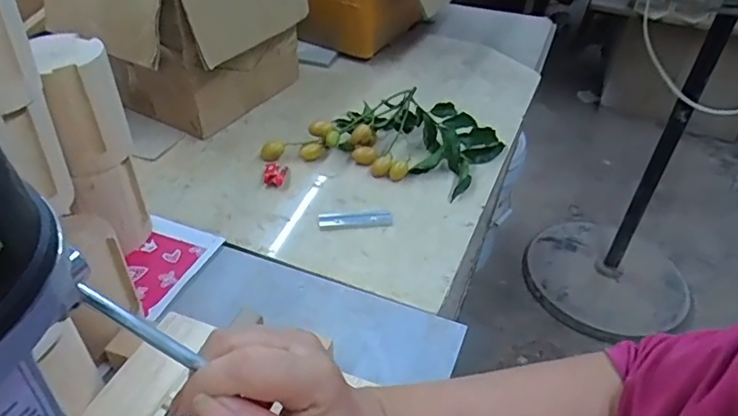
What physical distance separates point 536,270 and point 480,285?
15.9 centimetres

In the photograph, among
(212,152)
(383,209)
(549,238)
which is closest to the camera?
(383,209)

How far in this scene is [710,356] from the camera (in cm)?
26.5

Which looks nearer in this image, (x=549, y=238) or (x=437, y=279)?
(x=437, y=279)

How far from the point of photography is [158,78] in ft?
2.25

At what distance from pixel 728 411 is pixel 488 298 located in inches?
48.16

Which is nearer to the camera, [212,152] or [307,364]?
[307,364]

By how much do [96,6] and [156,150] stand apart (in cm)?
17.4

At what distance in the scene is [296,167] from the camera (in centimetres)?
66.9

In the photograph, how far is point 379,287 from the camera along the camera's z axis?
0.53 meters

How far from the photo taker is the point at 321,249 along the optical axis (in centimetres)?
57.3

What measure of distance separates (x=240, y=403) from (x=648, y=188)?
128.1cm

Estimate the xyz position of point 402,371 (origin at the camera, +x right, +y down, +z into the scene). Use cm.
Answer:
(2.8, 13.7, 45.9)

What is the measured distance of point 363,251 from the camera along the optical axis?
569 mm

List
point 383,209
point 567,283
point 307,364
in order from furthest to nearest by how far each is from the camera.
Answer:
point 567,283
point 383,209
point 307,364

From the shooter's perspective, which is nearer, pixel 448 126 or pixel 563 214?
pixel 448 126

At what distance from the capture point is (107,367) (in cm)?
44.7

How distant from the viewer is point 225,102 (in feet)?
2.35

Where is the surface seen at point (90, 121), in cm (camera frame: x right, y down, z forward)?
(-23.8, -7.4, 47.0)

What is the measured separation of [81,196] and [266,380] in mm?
353

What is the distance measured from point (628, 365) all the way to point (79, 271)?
0.29 metres

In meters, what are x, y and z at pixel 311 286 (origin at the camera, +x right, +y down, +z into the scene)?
(-0.056, 0.076, 0.533)

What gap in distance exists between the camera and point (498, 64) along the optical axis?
2.909 feet
